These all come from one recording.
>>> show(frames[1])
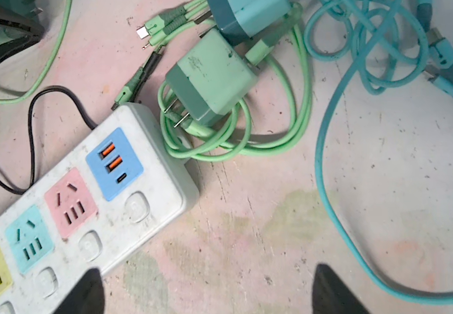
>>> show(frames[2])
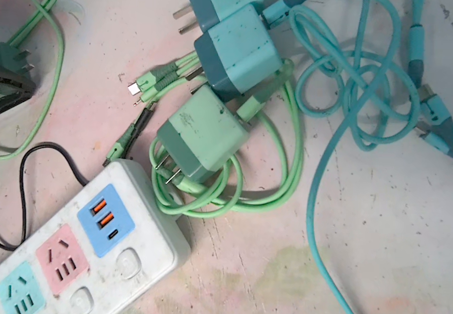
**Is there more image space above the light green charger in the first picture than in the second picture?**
no

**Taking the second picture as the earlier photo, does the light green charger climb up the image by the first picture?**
yes

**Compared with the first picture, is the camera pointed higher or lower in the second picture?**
higher

